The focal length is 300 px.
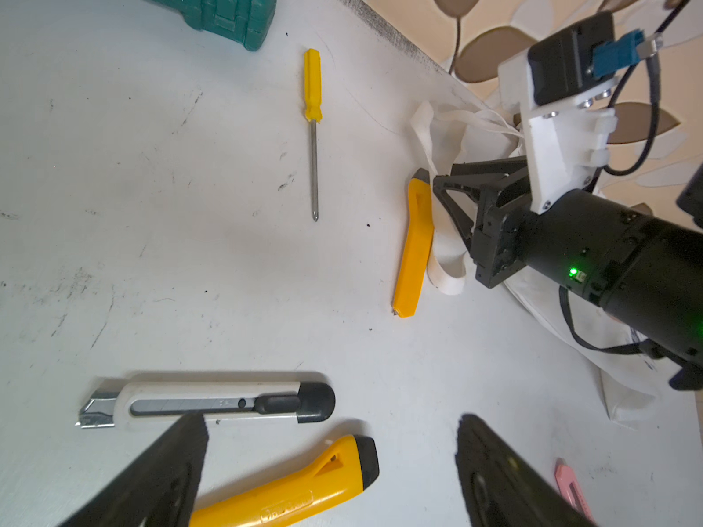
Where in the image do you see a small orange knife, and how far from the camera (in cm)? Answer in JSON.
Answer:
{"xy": [413, 247], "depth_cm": 30.2}

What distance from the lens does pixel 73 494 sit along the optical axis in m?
0.160

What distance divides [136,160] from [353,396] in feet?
0.806

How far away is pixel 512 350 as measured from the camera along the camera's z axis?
360 millimetres

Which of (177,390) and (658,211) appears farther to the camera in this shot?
(658,211)

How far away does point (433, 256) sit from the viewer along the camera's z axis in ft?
1.039

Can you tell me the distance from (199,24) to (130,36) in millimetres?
55

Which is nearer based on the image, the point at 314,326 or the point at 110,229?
the point at 110,229

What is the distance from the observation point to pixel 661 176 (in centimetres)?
51.6

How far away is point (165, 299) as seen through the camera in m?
0.200

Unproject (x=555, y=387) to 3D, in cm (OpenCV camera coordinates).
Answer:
(25.0, 14.4, 38.3)

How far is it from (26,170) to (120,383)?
143 millimetres

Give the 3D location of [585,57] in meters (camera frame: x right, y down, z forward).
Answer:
(0.127, -0.106, 0.170)

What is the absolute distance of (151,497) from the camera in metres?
0.065

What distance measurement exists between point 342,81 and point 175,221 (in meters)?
0.226

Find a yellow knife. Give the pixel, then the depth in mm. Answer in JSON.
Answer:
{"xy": [298, 484], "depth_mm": 208}

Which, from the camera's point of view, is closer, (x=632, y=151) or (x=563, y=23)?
(x=563, y=23)

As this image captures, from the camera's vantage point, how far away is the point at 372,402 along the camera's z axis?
0.261 m

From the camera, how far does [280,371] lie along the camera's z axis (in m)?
0.229
